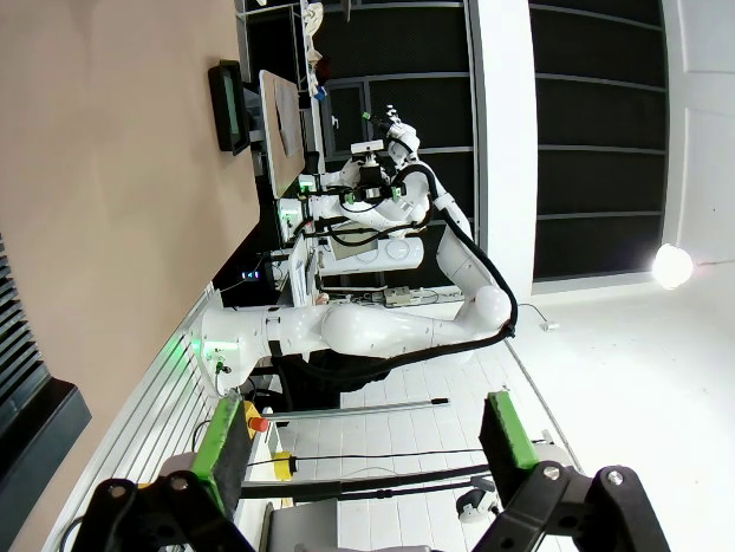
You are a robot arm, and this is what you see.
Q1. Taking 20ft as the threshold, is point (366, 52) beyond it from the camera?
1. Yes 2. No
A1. 2

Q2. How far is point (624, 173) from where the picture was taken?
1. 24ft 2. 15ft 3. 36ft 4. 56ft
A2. 2

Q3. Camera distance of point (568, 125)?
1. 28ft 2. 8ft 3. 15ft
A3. 3

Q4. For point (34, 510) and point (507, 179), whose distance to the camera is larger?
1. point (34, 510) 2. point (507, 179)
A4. 2

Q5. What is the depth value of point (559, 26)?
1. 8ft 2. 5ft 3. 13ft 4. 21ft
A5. 3

